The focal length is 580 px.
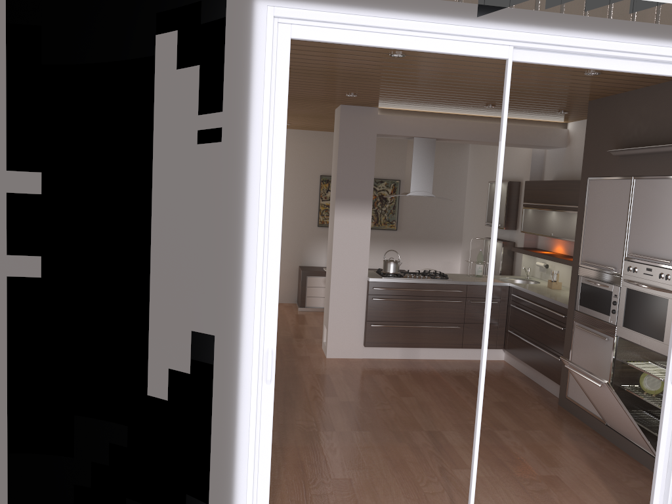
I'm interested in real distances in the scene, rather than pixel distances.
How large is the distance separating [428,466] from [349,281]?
2.63 m

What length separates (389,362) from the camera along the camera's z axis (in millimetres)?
6287

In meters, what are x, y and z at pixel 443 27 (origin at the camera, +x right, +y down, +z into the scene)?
(0.49, -1.02, 2.65)

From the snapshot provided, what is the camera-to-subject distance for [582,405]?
4.92 meters

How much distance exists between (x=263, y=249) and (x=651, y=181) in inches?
120

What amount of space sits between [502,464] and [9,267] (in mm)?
3292

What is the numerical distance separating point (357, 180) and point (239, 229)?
365 centimetres

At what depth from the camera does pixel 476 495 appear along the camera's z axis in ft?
11.8

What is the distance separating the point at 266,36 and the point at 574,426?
3.97 m

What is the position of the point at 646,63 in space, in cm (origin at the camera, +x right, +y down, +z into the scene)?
(153, -93, 287)

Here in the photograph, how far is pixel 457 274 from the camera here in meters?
6.89

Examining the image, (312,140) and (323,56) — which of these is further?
(312,140)

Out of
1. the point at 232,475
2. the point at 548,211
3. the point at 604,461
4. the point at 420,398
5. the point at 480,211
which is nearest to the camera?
the point at 232,475

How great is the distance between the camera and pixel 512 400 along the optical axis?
5.32m

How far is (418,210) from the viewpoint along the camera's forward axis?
9.31m

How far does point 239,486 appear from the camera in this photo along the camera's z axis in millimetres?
2754

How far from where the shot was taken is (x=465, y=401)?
5.23 m

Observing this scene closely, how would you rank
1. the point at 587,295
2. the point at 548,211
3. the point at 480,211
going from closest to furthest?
the point at 587,295, the point at 548,211, the point at 480,211

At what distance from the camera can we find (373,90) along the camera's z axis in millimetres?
5099

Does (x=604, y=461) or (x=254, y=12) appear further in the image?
(x=604, y=461)

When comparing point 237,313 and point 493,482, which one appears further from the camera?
point 493,482

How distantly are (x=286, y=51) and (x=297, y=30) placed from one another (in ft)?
0.34

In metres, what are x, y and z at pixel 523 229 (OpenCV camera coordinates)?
(2.16, -0.26, 6.72)
